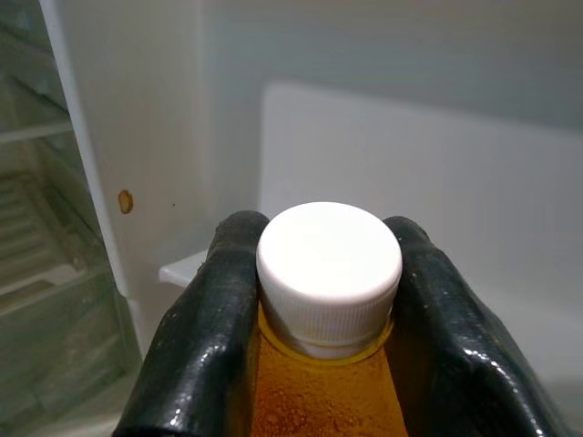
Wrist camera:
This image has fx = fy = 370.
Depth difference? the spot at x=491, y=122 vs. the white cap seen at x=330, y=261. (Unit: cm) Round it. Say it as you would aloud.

Nine centimetres

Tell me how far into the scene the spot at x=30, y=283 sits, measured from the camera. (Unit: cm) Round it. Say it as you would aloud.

Thirty-nine centimetres

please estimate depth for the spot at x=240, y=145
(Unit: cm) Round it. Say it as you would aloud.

Twenty-two centimetres

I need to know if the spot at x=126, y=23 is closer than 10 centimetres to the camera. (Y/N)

N

